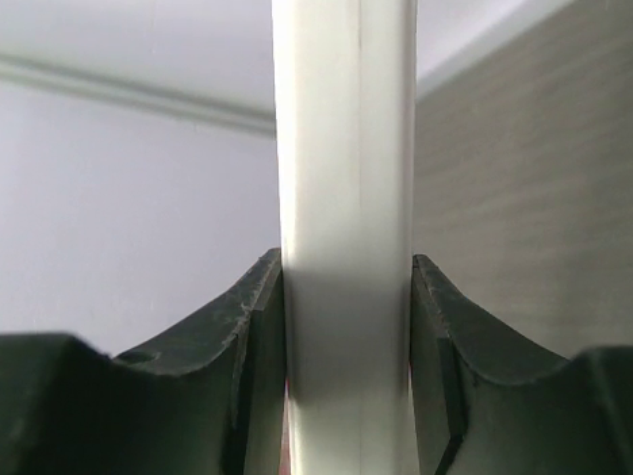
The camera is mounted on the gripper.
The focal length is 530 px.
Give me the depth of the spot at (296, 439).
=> Approximately 13.2 cm.
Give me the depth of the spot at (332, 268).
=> Approximately 11.7 cm.
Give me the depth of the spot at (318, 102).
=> Approximately 10.6 cm.
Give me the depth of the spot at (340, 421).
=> Approximately 12.8 cm.
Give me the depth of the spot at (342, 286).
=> Approximately 11.7 cm.
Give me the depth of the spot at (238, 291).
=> Approximately 11.4 cm.
